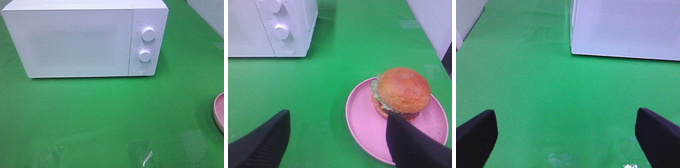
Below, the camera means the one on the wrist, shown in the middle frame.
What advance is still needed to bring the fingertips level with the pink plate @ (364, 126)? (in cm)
22.0 cm.
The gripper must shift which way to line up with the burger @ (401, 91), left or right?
Right.
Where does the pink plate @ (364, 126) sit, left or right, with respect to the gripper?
Right.
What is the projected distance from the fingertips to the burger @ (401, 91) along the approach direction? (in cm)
19.7 cm.
